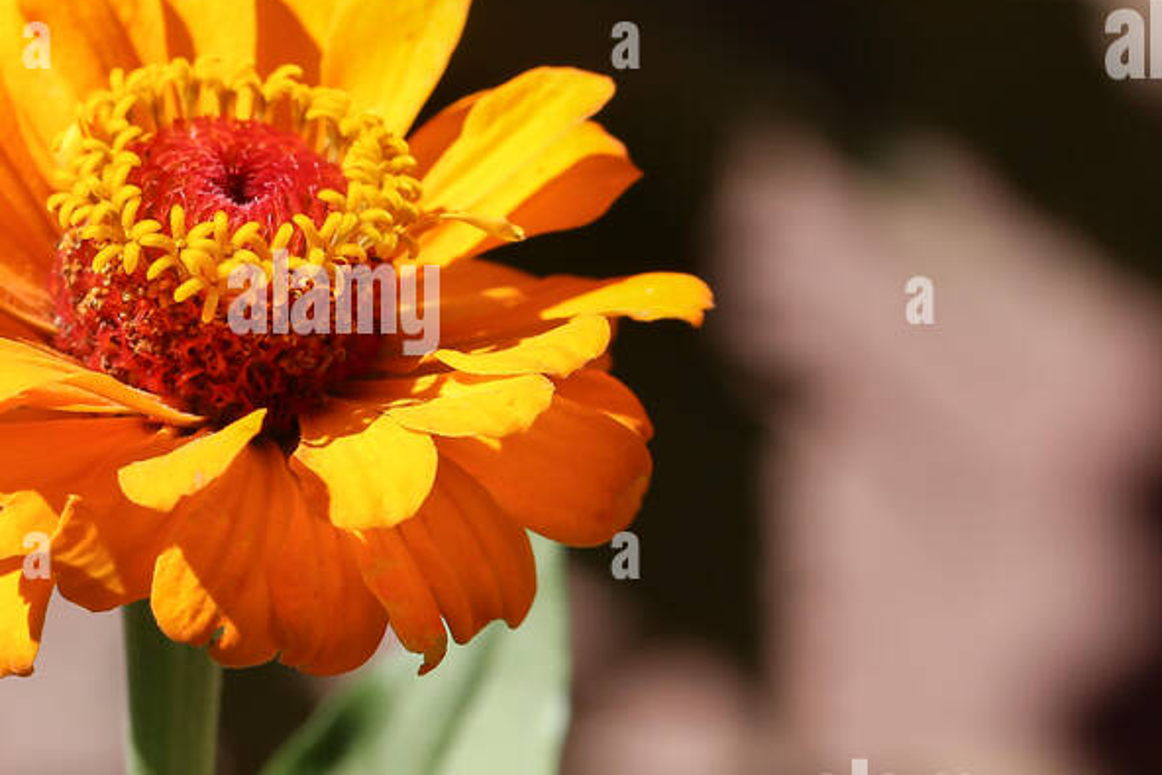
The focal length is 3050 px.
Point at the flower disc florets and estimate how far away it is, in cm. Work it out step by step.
Position in the image: (220, 230)
Opposite edges: (97, 365), (342, 95)
Size in the image = sqrt((342 - 97)^2 + (365 - 95)^2) = 365 px
Real size ≈ 2.3 cm
Distance = focal length * real size / size in the image = 3050 * 2.3 / 365 = 19.2 cm
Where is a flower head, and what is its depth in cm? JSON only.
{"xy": [187, 305], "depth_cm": 18.8}
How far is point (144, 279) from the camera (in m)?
0.189
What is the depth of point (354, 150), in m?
0.192
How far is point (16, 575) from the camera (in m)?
0.176
